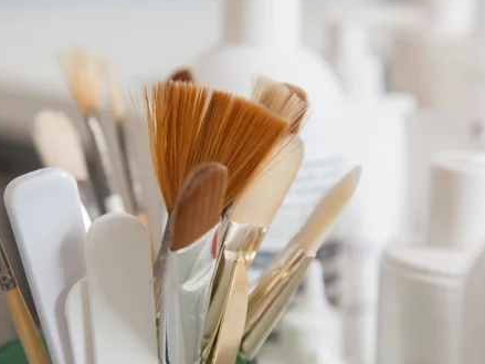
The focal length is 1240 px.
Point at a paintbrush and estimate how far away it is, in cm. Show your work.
Pixel: (126, 160)
Endpoints: (106, 68), (153, 262)
Span in pixels = √((153 - 106)² + (262 - 68)²) = 200 px
True span ≈ 8.6 cm
Distance = focal length · true span / span in pixels = 1240 · 8.6 / 200 = 53.3 cm
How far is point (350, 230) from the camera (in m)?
0.649
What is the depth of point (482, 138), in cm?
71.1
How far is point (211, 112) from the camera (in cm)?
43.2
